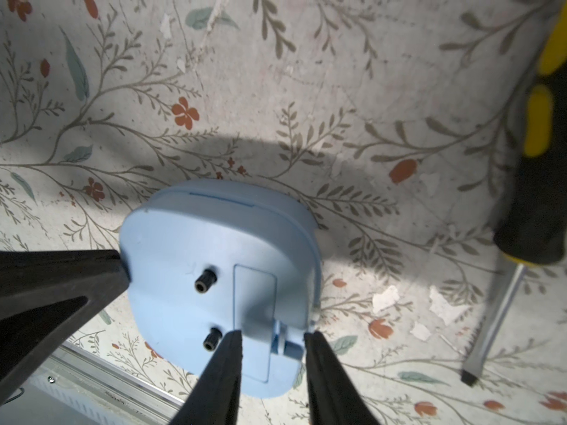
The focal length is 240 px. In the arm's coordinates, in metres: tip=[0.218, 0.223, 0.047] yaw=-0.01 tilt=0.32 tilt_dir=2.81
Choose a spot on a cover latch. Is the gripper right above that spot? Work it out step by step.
Cover latch: pixel (282, 336)
Going straight down, the gripper lands at: (282, 329)
Error right in the image ≈ 0.000 m
Error up in the image ≈ -0.004 m
Image right, in the arm's axes = (cos(yaw), sin(yaw)) = (cos(-0.01), sin(-0.01)) = (1.000, -0.010)
Image up, in the arm's axes = (-sin(yaw), cos(yaw)) = (0.010, 1.000)
Move = error right × image right + error up × image up = 0.000 × (1.000, -0.010) + (-0.004) × (0.010, 1.000) = (0.000, -0.004) m
Goal = tip + move = (0.218, 0.223) + (0.000, -0.004) = (0.218, 0.219) m
Length of the move = √(0.000² + (-0.004)²) = 0.004 m
Lined up (within 0.02 m)? 0.004 < 0.02, so yes
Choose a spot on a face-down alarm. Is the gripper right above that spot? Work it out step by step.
Face-down alarm: pixel (182, 249)
Going straight down, the gripper lands at: (282, 329)
Error right in the image ≈ -0.043 m
Error up in the image ≈ 0.031 m
Image right, in the arm's axes = (cos(yaw), sin(yaw)) = (cos(-0.01), sin(-0.01)) = (1.000, -0.010)
Image up, in the arm's axes = (-sin(yaw), cos(yaw)) = (0.010, 1.000)
Move = error right × image right + error up × image up = -0.043 × (1.000, -0.010) + 0.031 × (0.010, 1.000) = (-0.043, 0.031) m
Goal = tip + move = (0.218, 0.223) + (-0.043, 0.031) = (0.175, 0.254) m
Length of the move = √((-0.043)² + 0.031²) = 0.053 m
Lined up (within 0.02 m)? 0.053 ≥ 0.02, so no
